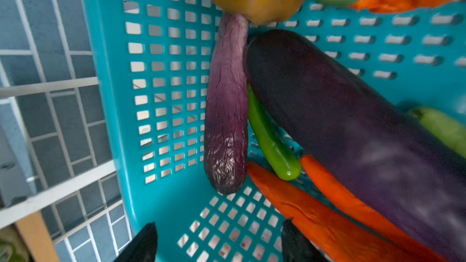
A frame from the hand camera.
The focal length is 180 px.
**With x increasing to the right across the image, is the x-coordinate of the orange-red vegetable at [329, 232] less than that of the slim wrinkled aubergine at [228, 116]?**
no

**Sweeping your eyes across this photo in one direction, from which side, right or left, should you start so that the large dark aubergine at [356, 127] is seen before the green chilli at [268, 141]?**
right

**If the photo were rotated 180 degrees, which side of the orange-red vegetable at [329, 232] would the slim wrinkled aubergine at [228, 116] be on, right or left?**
right

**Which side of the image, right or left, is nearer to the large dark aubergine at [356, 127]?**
right

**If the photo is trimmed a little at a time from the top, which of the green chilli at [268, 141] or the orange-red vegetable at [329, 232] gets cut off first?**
the green chilli

